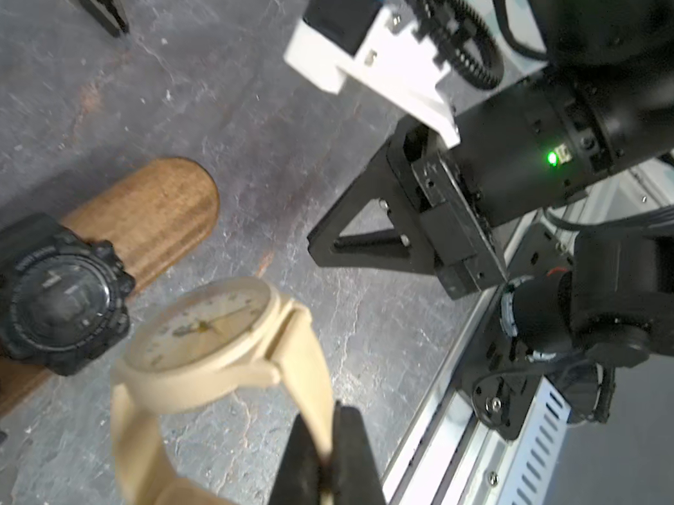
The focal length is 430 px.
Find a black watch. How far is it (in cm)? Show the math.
Pixel: (61, 280)
Opposite edges: (11, 225), (96, 357)
Span in the image = √((96 − 11)² + (357 − 225)²) = 157 px
Real span ≈ 6.8 cm
Depth = focal length × real span ÷ span in the image = 430 × 6.8 ÷ 157 = 18.6 cm
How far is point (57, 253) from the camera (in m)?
0.184
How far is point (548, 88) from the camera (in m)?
0.190
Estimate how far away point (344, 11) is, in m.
0.199
